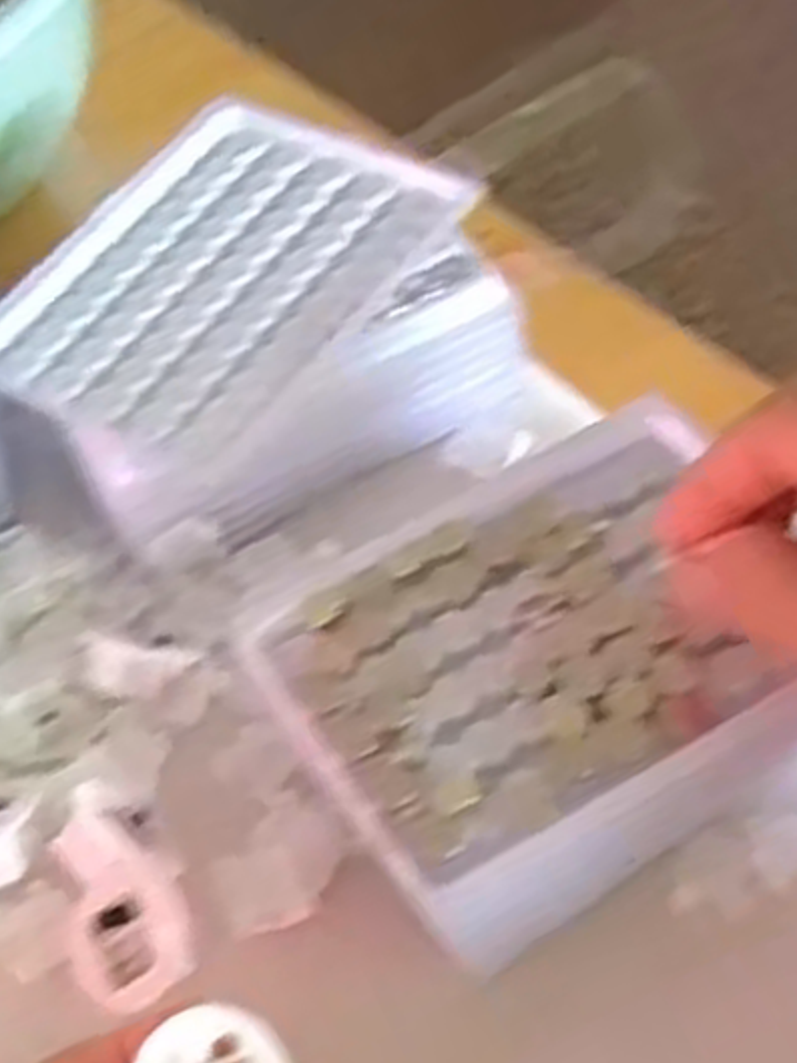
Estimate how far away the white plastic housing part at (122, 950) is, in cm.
35.8
